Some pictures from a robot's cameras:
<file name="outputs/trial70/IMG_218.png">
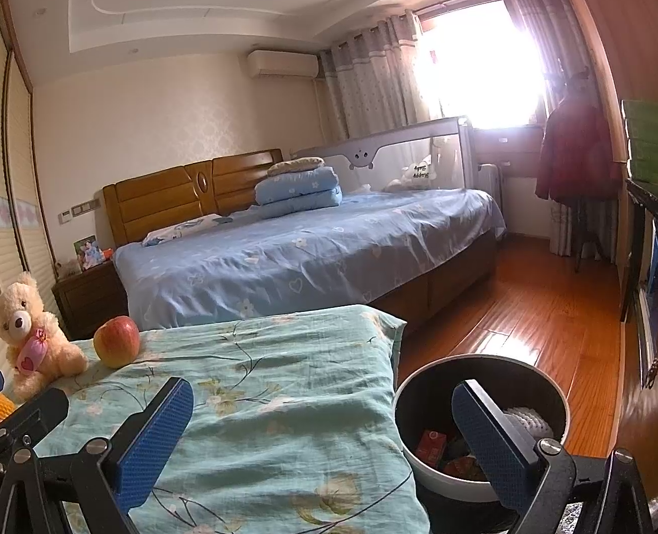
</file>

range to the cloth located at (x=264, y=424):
0.27 m
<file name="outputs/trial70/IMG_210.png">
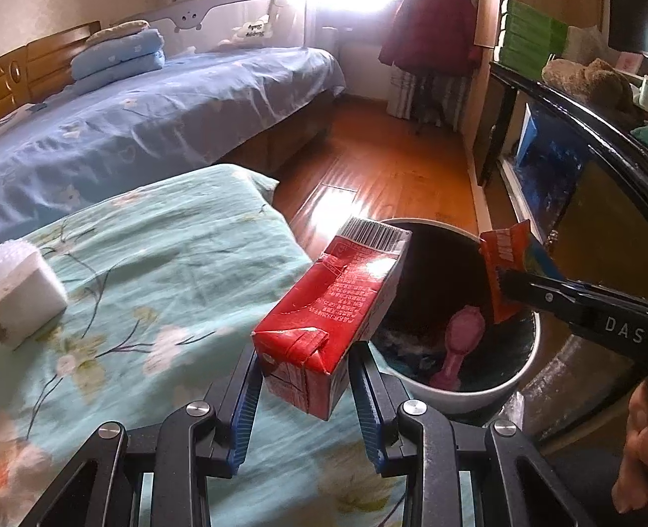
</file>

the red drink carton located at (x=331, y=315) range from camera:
0.11 m
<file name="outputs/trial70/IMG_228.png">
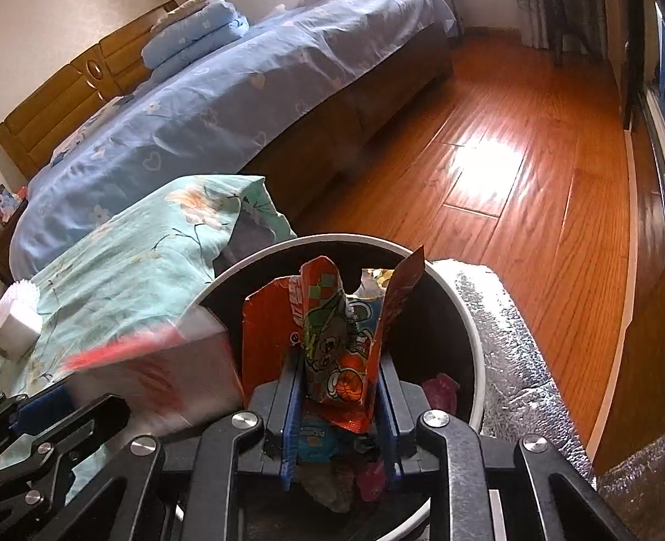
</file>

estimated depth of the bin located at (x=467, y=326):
0.15 m
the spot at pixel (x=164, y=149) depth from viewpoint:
0.57 m
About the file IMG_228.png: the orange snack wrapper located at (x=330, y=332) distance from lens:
0.11 m
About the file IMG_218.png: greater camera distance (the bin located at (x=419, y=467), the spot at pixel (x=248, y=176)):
the spot at pixel (x=248, y=176)
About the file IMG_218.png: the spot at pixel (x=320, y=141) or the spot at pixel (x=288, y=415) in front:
the spot at pixel (x=288, y=415)
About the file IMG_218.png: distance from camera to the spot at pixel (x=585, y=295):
1.25 m
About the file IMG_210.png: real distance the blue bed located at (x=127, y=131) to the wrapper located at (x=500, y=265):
0.62 m
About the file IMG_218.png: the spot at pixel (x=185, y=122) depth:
2.39 m
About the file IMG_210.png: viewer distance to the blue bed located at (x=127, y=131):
0.46 m
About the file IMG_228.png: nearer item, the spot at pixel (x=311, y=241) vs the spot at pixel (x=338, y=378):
the spot at pixel (x=338, y=378)
